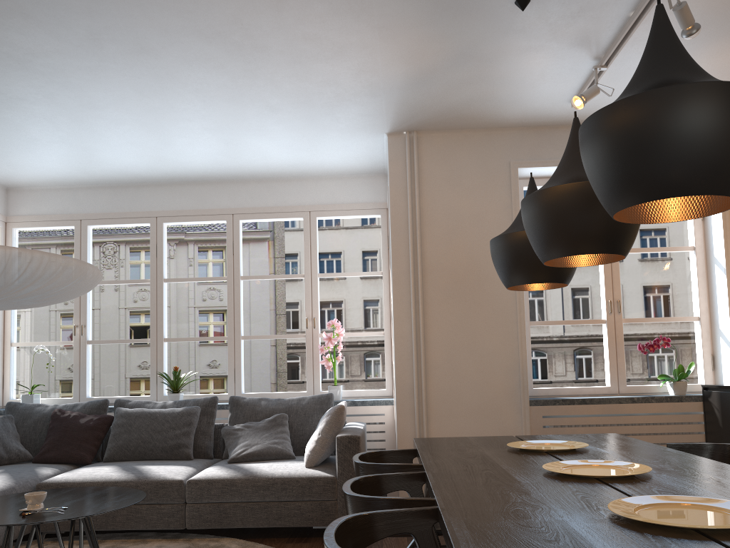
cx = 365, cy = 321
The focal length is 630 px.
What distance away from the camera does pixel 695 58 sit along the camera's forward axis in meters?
3.64

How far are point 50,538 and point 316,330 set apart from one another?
8.28 feet

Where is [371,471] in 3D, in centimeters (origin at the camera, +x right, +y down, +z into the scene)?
(3, 61, 258)

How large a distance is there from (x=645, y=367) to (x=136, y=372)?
45.5m

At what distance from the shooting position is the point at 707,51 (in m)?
3.55

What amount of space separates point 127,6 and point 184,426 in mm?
2847

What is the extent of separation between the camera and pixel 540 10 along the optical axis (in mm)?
3098

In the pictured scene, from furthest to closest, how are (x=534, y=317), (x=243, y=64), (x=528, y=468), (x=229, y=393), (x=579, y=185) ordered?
(x=534, y=317), (x=229, y=393), (x=243, y=64), (x=528, y=468), (x=579, y=185)

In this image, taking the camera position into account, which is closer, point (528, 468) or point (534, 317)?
point (528, 468)

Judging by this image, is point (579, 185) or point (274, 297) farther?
point (274, 297)

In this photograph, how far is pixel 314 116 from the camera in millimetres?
4309

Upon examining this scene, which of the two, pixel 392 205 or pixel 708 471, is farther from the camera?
pixel 392 205

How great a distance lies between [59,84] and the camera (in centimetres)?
374

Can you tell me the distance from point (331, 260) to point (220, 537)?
57.4 m

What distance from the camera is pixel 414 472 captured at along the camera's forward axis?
2.34m

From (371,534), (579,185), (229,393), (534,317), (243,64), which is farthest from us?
(534,317)

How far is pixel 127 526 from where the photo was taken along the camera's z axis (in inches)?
155

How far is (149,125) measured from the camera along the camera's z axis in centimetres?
438

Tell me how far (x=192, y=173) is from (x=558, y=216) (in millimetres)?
4095

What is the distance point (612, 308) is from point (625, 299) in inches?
1894

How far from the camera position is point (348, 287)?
6036 centimetres

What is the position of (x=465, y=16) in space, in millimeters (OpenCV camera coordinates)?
(498, -1514, 3136)

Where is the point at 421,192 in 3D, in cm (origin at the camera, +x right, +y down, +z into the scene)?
(41, -94, 461)
